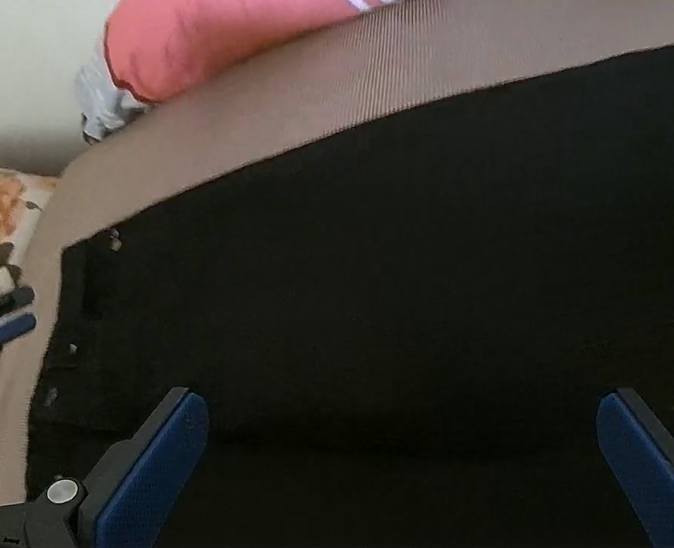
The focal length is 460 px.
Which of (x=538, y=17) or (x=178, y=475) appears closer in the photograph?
(x=178, y=475)

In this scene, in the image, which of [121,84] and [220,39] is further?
[121,84]

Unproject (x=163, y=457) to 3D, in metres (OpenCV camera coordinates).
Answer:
(-0.039, 0.040, 0.092)

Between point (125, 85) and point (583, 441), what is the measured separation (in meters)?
0.550

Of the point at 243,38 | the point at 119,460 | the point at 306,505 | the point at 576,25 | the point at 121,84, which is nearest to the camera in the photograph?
the point at 119,460

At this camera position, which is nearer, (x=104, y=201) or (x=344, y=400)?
(x=344, y=400)

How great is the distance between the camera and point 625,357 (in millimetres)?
153

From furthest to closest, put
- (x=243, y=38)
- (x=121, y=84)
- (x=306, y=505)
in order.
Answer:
1. (x=121, y=84)
2. (x=243, y=38)
3. (x=306, y=505)

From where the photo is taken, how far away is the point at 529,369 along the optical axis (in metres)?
0.172

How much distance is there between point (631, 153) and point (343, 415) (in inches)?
7.32

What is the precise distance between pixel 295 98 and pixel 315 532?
0.308 meters

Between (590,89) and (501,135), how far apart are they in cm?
6.0

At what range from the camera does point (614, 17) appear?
231 mm

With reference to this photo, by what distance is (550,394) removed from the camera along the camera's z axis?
164 mm

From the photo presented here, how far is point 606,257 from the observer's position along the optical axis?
173mm

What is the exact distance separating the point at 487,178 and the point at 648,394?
0.433 ft

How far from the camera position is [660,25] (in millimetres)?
209

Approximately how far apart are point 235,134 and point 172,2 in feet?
0.558

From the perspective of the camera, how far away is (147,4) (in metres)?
0.401

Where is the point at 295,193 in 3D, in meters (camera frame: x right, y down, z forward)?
(-0.027, -0.051, 0.292)

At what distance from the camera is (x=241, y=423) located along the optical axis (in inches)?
9.14

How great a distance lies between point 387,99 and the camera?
0.981 ft

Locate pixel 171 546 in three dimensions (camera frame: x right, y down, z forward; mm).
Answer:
(-102, 159, 227)
